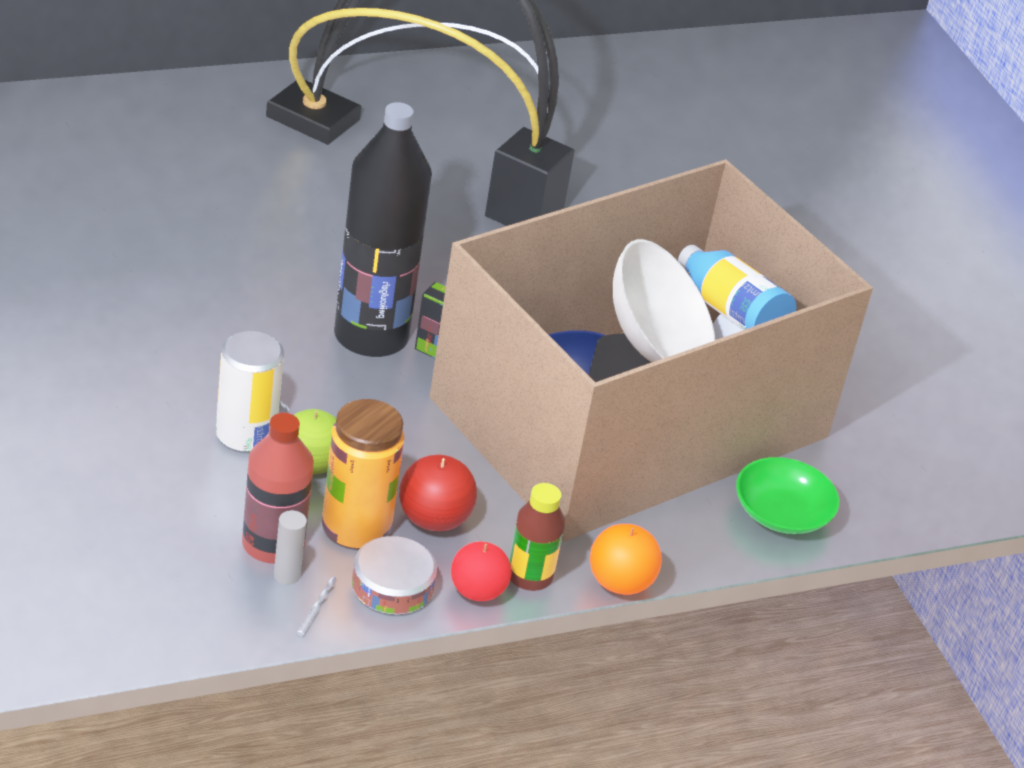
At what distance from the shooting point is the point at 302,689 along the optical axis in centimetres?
338.6

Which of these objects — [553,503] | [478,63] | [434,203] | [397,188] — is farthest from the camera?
[478,63]

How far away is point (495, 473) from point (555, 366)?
0.681 feet

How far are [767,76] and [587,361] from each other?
779mm

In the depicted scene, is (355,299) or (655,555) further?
(355,299)

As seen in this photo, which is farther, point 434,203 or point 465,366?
point 434,203

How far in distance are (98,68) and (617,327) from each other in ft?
2.60

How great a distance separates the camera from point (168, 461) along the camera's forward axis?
2.47 meters

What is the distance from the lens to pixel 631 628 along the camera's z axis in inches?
140.60

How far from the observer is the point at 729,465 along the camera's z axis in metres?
2.56

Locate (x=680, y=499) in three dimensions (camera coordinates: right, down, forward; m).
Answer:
(0.185, 0.127, 2.536)

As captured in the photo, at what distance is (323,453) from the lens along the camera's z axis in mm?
2447

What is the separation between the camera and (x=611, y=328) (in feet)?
8.93

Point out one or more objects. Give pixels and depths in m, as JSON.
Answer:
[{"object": "can", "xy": [394, 575], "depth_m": 2.340}]

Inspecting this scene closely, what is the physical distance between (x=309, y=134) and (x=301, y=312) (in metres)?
0.36

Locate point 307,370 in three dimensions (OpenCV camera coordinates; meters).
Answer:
(-0.232, -0.015, 2.616)

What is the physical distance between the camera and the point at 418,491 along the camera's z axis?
2401 millimetres

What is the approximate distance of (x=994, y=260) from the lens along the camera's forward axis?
296.2cm
